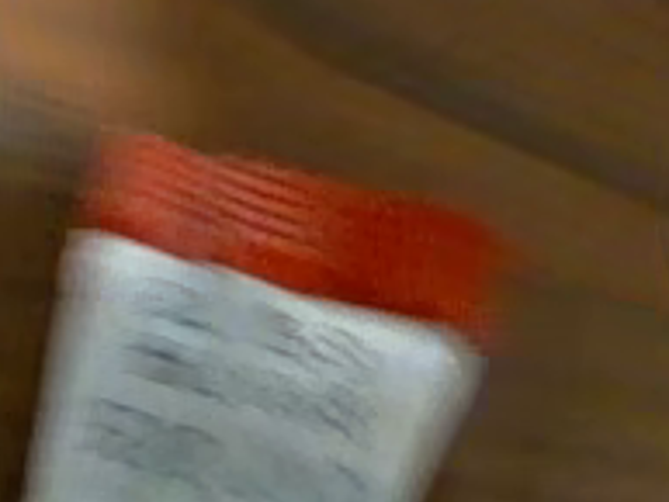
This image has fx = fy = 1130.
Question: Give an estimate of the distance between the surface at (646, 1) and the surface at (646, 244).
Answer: 2.2 cm

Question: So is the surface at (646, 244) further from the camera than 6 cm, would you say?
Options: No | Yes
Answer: Yes

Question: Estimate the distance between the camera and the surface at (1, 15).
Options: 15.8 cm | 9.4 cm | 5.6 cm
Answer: 9.4 cm

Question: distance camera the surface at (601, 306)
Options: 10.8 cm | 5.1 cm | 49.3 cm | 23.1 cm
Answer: 10.8 cm

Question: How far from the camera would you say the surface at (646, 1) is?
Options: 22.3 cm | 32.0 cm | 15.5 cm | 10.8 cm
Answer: 10.8 cm

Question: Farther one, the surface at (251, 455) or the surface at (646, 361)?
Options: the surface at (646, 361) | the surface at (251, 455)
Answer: the surface at (646, 361)

